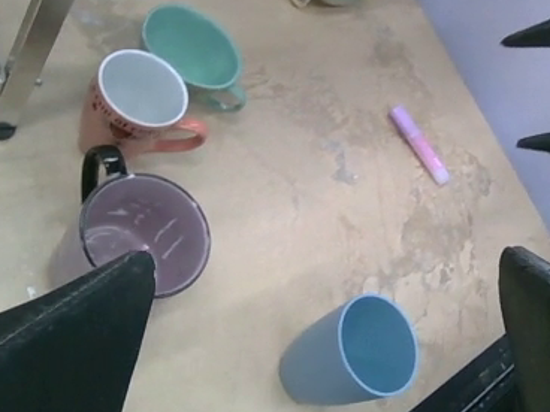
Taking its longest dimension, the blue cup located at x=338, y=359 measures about 116 millimeters.
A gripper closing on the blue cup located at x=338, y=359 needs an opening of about 68 millimeters.
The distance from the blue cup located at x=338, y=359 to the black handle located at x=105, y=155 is 220 millimeters.
